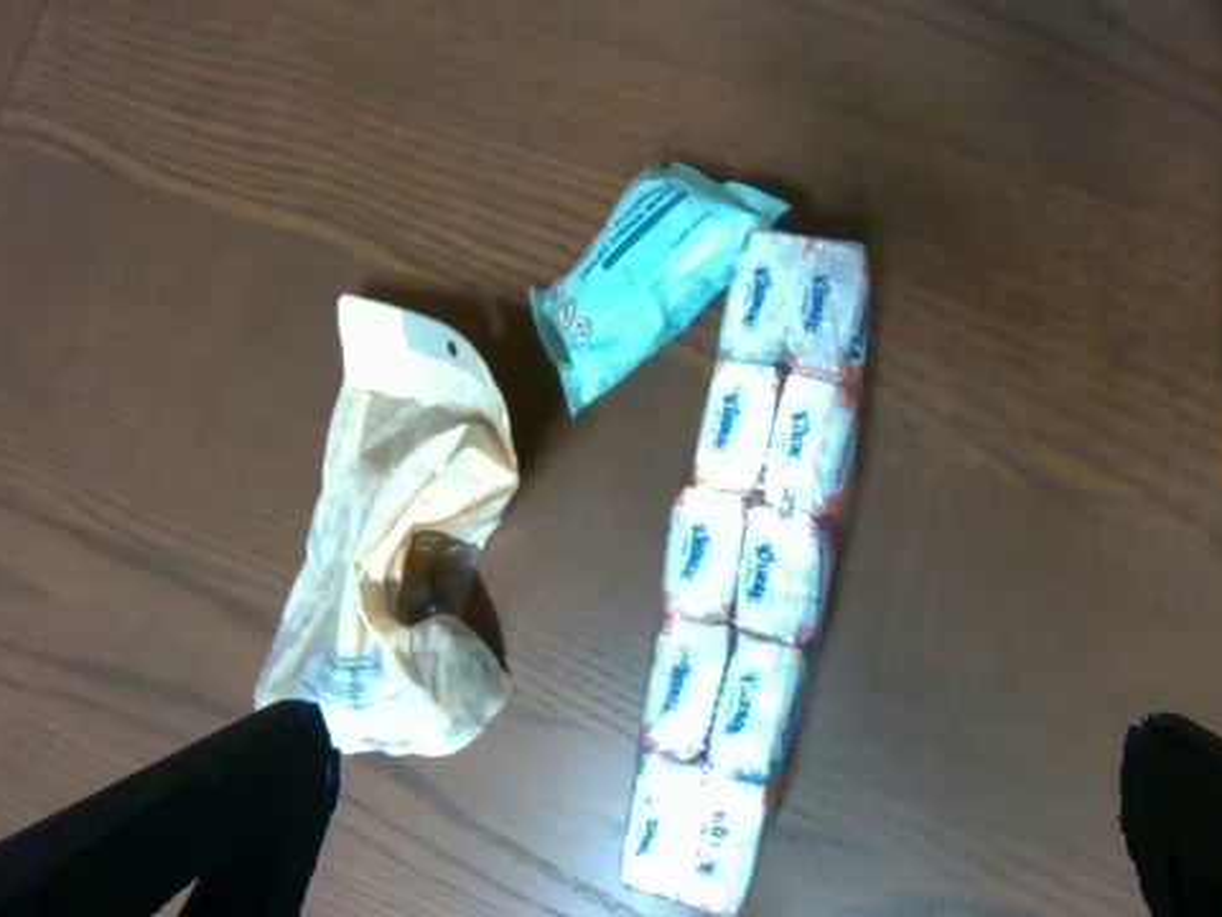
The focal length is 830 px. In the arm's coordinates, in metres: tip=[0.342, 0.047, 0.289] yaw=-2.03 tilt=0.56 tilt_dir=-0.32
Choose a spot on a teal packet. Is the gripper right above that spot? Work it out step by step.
Teal packet: at (655, 268)
Spot straight below the gripper: (774, 601)
Offset right in the picture ≈ -0.053 m
Offset up in the picture ≈ 0.143 m
Picture right, in the arm's axes = (cos(yaw), sin(yaw)) = (cos(-2.03), sin(-2.03)) = (-0.443, -0.896)
Picture up, in the arm's axes = (-sin(yaw), cos(yaw)) = (0.896, -0.443)
Move = offset right × picture right + offset up × picture up = -0.053 × (-0.443, -0.896) + 0.143 × (0.896, -0.443) = (0.152, -0.016) m
New position = tip + move = (0.342, 0.047) + (0.152, -0.016) = (0.494, 0.031) m
Length of the move = √(0.152² + (-0.016)²) = 0.153 m
Lined up (within 0.02 m)? 0.153 ≥ 0.02, so no
